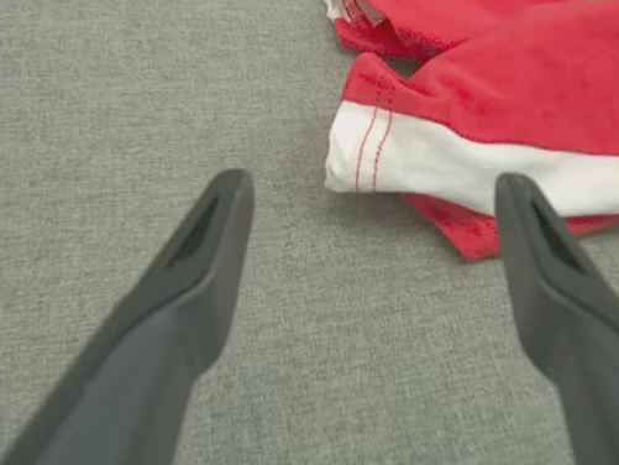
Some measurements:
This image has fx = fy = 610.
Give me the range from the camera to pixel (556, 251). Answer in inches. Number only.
3.4
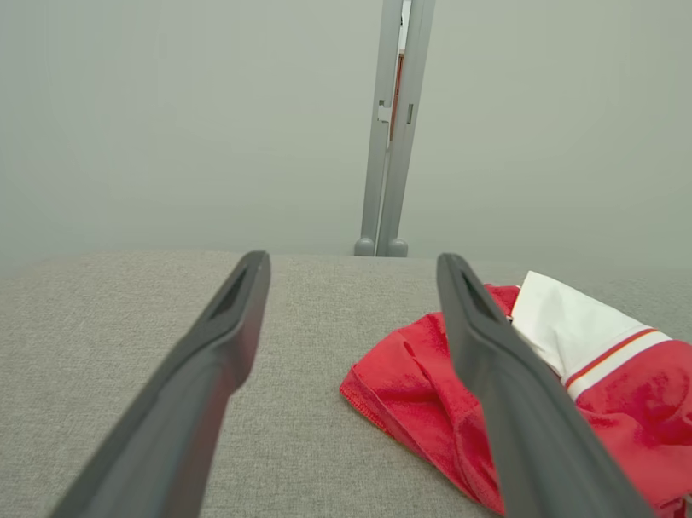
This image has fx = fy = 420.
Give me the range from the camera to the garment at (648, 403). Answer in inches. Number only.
9.4
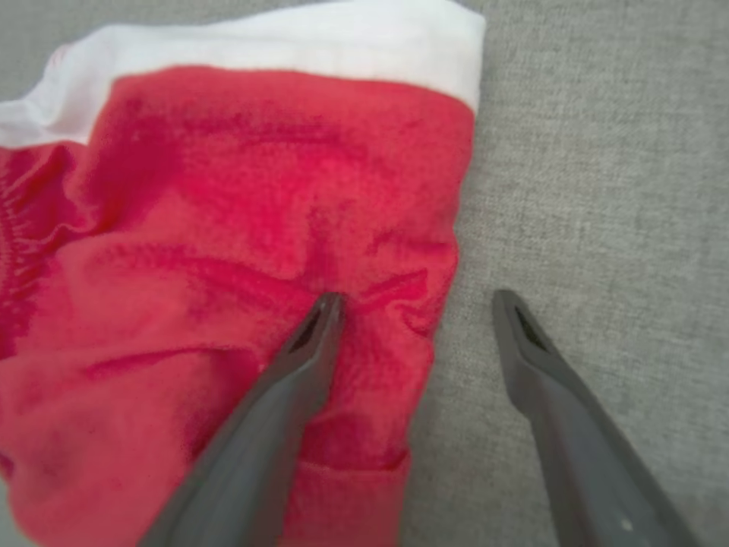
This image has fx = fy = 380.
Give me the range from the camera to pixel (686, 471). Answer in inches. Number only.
2.9
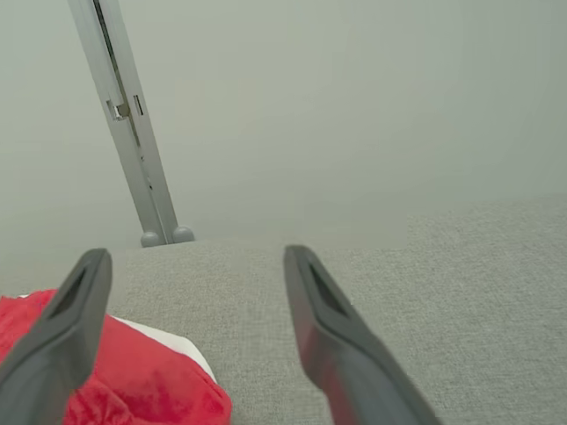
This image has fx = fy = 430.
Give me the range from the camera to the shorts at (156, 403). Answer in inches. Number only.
8.3
